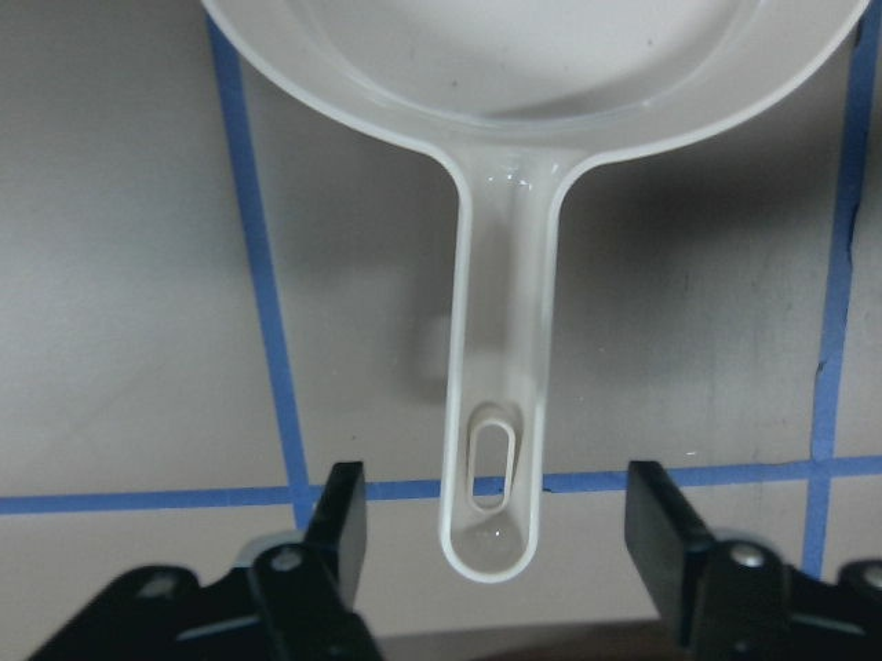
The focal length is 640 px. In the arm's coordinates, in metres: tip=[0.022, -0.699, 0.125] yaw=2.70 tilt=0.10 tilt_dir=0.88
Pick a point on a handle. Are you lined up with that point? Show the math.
Handle: pixel (513, 192)
Spot straight below the gripper: (494, 401)
Offset right in the image ≈ 0.007 m
Offset up in the image ≈ 0.065 m
Image right, in the arm's axes = (cos(yaw), sin(yaw)) = (cos(2.70), sin(2.70)) = (-0.904, 0.427)
Image up, in the arm's axes = (-sin(yaw), cos(yaw)) = (-0.427, -0.904)
Move = offset right × image right + offset up × image up = 0.007 × (-0.904, 0.427) + 0.065 × (-0.427, -0.904) = (-0.034, -0.056) m
Goal = tip + move = (0.022, -0.699) + (-0.034, -0.056) = (-0.012, -0.755) m
Distance to move = √((-0.034)² + (-0.056)²) = 0.066 m
Lined up (within 0.02 m)? 0.066 ≥ 0.02, so no
